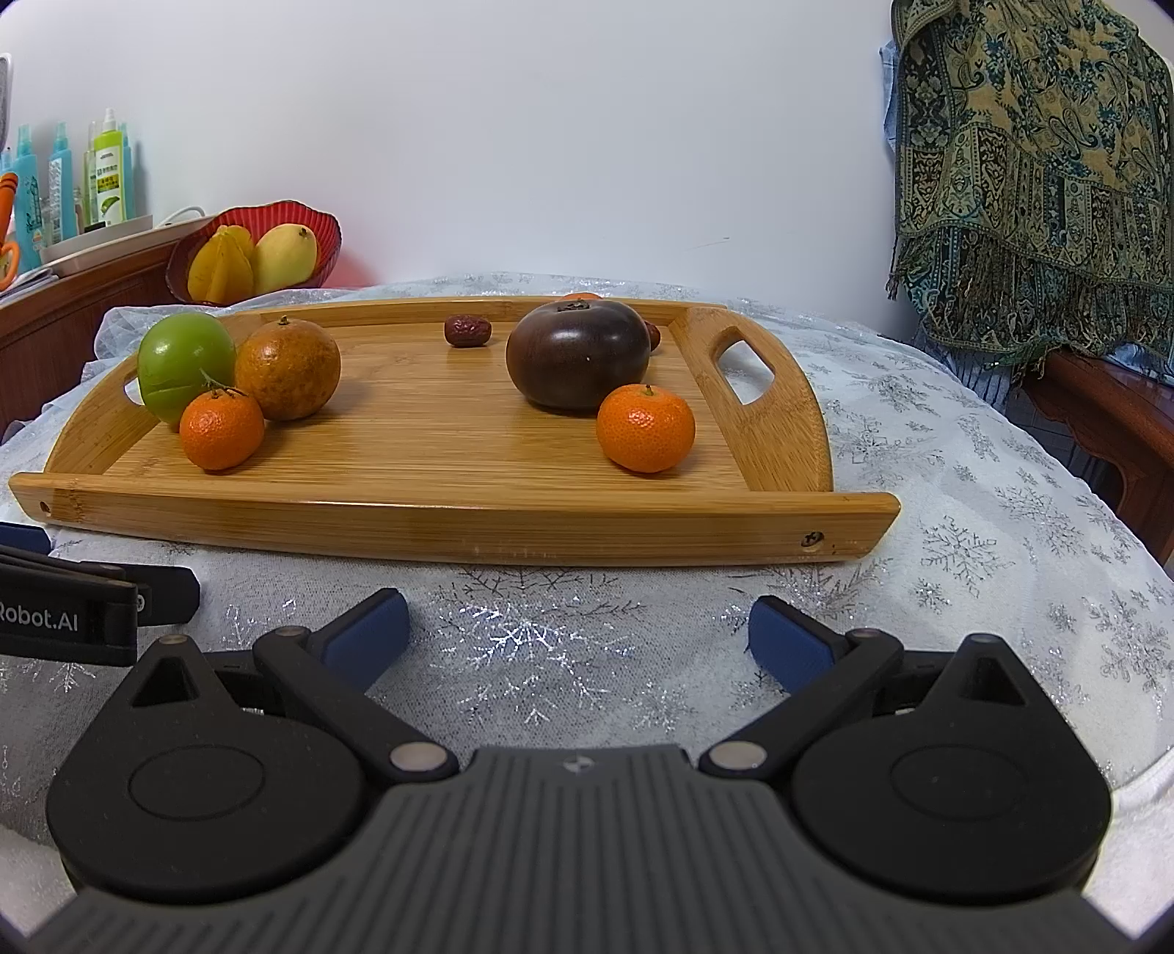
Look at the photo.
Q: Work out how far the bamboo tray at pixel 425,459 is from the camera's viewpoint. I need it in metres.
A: 0.215
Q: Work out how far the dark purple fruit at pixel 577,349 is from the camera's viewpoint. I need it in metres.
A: 0.230
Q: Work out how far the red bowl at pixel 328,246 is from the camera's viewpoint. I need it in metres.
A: 0.546
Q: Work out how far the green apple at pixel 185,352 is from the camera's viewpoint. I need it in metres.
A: 0.209
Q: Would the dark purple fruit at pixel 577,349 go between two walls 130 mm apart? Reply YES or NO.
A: YES
